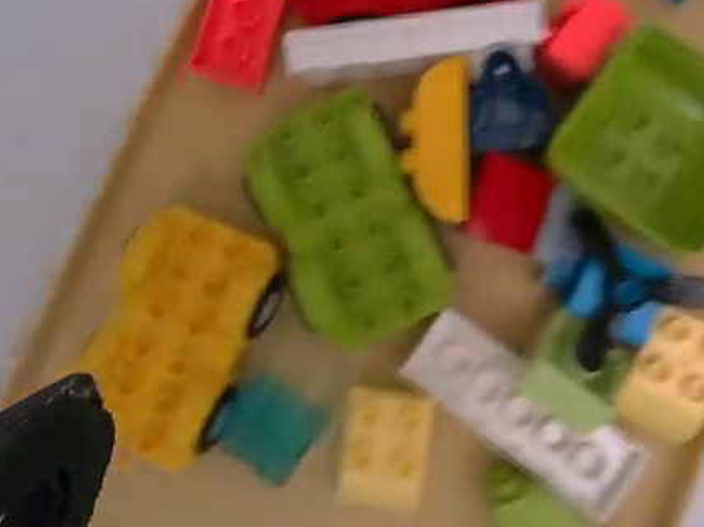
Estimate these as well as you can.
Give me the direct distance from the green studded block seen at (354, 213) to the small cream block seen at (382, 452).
That's roughly 9.4 cm.
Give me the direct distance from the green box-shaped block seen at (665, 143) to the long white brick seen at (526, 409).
That's roughly 11.8 cm.
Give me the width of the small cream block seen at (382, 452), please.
My estimate is 3.4 cm.
